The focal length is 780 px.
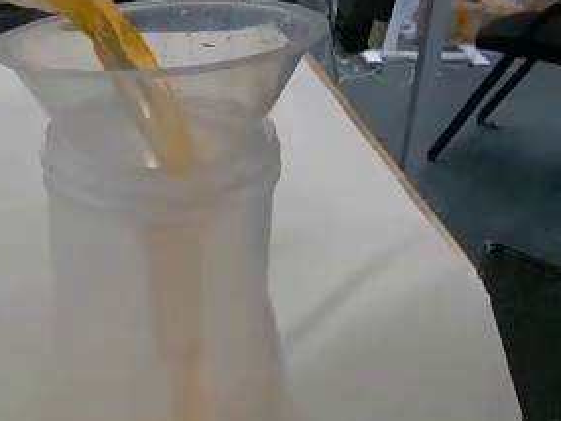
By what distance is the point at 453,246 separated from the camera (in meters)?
0.380

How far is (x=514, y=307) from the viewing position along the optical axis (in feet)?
0.325

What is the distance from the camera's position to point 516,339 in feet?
0.323

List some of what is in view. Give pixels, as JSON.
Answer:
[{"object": "bottle", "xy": [164, 392]}, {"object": "funnel", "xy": [217, 52]}]

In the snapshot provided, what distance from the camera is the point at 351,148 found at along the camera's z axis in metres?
0.479

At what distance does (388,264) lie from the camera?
1.173 feet

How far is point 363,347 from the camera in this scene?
0.981 feet
